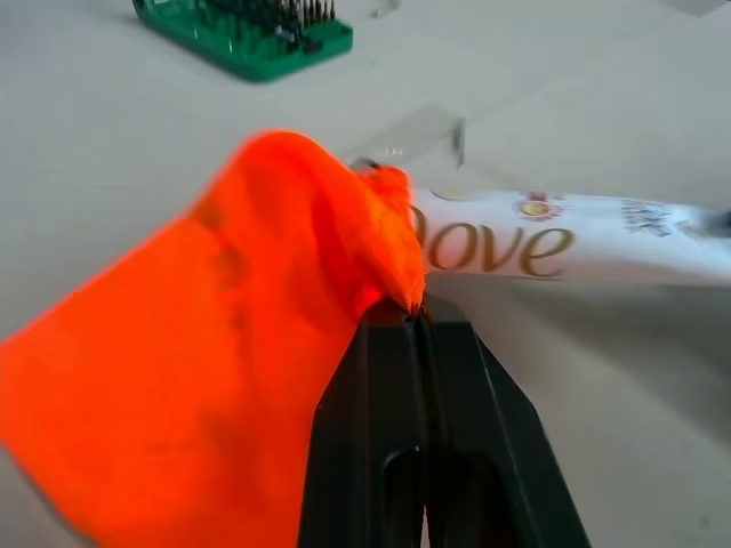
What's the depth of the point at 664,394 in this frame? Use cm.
16.3 cm
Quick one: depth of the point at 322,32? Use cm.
32.5 cm
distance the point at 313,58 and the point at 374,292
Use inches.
10.6 in
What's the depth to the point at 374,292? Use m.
0.093 m
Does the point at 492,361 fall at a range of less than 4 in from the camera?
Yes
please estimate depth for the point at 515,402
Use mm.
64 mm
